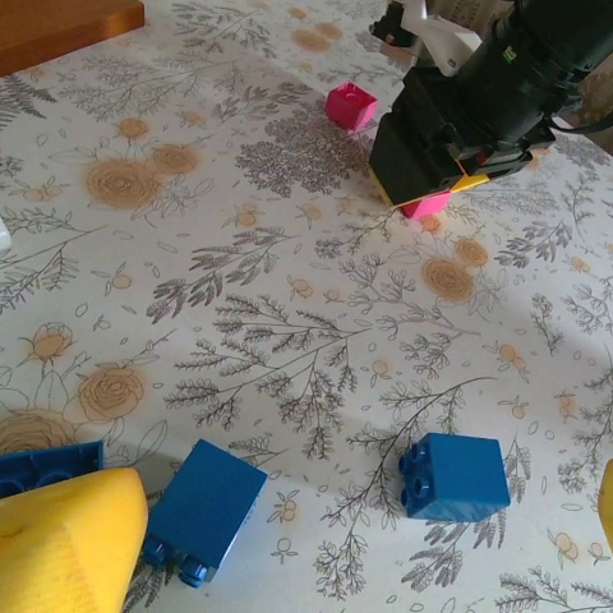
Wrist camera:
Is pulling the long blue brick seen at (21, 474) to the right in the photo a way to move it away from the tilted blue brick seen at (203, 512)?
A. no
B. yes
A

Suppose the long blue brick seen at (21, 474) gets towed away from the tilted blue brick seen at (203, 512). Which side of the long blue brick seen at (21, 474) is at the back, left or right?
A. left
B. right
B

